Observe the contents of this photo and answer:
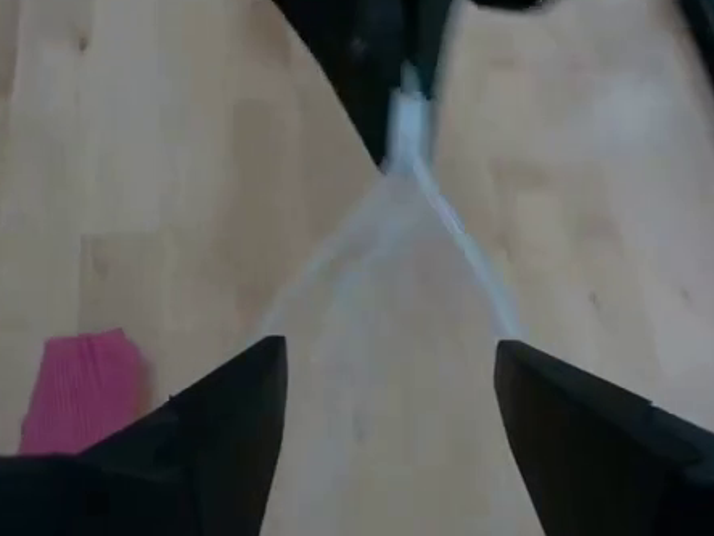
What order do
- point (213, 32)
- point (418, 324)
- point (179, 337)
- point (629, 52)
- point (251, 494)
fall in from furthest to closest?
1. point (629, 52)
2. point (213, 32)
3. point (418, 324)
4. point (179, 337)
5. point (251, 494)

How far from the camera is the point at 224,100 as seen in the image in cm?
33.6

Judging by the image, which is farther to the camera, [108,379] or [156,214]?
[156,214]

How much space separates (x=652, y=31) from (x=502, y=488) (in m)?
0.393

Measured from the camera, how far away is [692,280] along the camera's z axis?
0.365 metres

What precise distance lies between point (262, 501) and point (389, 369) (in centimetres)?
21.3

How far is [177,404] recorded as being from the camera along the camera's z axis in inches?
2.87

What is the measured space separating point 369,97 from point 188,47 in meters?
0.248

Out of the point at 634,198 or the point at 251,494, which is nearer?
the point at 251,494

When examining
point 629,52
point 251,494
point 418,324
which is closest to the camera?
point 251,494

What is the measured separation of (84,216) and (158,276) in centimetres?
5.5

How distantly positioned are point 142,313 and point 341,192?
0.139 meters

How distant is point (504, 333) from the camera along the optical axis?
1.055 feet

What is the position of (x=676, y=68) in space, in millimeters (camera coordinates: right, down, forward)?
(262, -164, 435)

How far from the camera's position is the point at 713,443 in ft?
0.216

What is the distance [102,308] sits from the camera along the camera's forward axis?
277 mm

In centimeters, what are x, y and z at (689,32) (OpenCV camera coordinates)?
(28.4, -20.1, 45.2)

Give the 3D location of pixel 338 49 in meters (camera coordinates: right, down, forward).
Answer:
(-0.006, -0.065, 0.154)

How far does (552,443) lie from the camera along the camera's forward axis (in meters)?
0.083

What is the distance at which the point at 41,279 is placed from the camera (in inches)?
10.83

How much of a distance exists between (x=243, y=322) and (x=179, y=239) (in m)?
0.062

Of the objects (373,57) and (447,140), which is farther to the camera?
(447,140)

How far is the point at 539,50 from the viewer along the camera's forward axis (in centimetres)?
40.9
